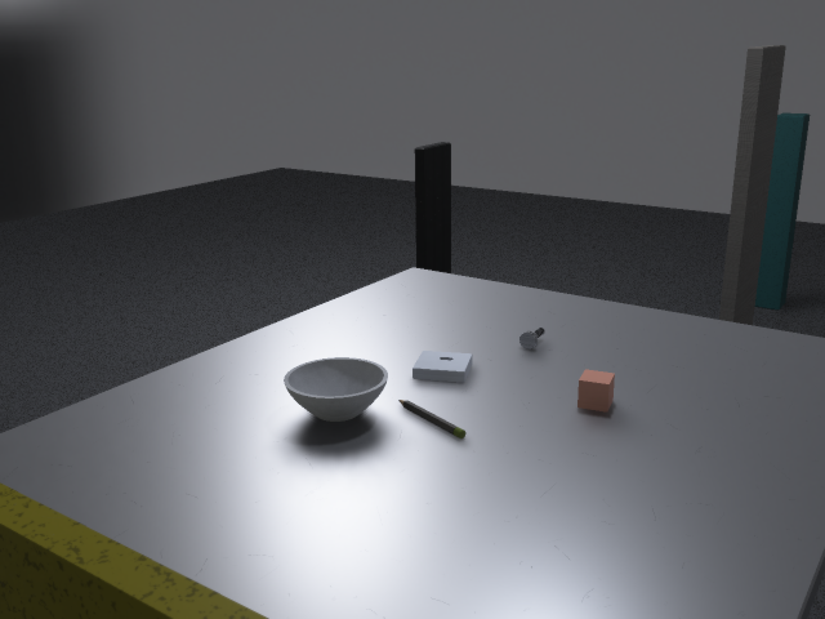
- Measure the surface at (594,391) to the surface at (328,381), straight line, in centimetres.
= 30.3
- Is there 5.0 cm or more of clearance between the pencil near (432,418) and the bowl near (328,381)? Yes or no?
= no
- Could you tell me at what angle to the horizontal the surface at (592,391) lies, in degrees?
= 90
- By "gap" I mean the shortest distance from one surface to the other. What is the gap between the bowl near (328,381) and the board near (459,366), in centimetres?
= 7.2
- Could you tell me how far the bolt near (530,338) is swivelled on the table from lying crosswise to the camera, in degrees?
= 57
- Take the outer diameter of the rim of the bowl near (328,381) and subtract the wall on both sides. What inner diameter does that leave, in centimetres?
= 10.6
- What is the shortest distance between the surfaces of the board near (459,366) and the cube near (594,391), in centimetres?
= 14.2
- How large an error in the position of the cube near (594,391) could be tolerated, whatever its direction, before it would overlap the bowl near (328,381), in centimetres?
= 21.2
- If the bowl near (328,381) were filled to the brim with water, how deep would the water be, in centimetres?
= 3.9
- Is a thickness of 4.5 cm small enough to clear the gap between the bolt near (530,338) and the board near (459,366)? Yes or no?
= yes
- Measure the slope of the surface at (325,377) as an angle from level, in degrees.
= 54
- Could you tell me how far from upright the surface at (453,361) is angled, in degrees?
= 89
